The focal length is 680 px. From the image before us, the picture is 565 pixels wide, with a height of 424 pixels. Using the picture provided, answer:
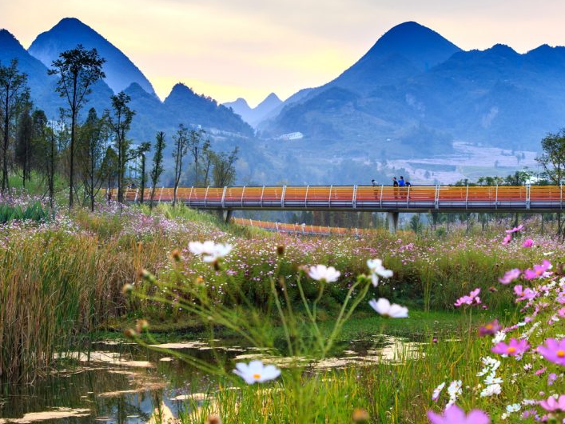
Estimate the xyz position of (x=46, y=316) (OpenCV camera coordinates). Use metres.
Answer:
(-2.46, 1.09, 7.06)

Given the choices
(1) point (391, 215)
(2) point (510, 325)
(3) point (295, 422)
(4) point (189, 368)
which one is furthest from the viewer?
(1) point (391, 215)

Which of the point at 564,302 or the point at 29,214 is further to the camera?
the point at 29,214

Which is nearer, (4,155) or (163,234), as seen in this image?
(163,234)

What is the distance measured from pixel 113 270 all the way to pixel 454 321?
5.29 metres

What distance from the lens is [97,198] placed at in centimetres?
3003

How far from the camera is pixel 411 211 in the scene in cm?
3547

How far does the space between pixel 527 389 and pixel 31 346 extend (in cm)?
525

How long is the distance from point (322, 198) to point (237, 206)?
508 centimetres

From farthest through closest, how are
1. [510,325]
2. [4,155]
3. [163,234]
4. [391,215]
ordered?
[391,215], [4,155], [163,234], [510,325]

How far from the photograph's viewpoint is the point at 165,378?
6888 millimetres

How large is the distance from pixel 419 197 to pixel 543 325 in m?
31.7

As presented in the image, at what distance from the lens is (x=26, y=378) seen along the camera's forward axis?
668cm

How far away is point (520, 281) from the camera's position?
926cm

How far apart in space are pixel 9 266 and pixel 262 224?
43.1 m

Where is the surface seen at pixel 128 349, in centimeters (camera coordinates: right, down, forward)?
(-190, 169, 839)

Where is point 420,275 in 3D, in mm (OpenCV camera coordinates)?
(2627, 1209, 13207)

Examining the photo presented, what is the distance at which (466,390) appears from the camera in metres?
4.08

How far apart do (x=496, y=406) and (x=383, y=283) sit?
376 inches

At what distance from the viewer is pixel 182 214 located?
25830mm

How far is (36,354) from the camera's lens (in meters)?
6.85

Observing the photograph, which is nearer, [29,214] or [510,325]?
[510,325]

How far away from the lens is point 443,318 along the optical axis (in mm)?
11041
